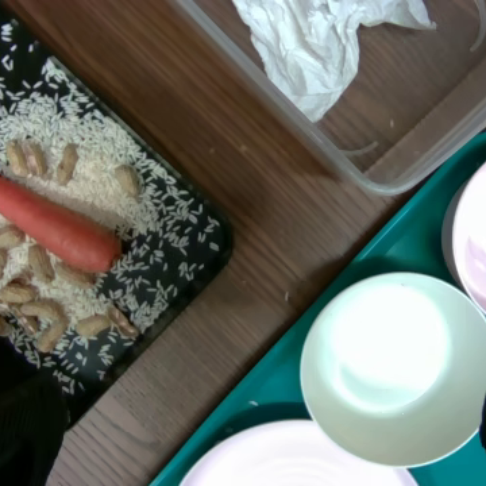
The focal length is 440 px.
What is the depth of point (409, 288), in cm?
28.4
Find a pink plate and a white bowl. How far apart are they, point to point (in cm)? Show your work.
Pink plate: pixel (278, 454), depth: about 30.5 cm
White bowl: pixel (401, 371), depth: about 29.7 cm
Difference in the image plane: about 10.3 cm
Depth difference = 30.5 - 29.7 = 0.8 cm
Total distance = sqrt(difference in the image plane^2 + depth difference^2) = sqrt(10.3^2 + 0.8^2) = 10.3 cm
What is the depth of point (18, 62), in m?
0.292
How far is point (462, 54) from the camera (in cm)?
29.5
